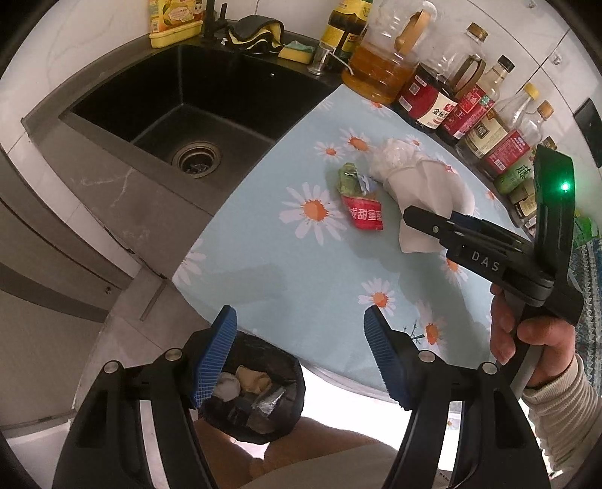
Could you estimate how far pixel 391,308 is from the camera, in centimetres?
20.4 cm
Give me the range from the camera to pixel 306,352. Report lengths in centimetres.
17.1 cm
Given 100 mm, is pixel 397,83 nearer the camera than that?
no
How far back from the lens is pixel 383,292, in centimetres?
20.8 cm
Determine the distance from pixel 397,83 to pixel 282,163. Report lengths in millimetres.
306 mm
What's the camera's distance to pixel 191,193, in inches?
7.7 in
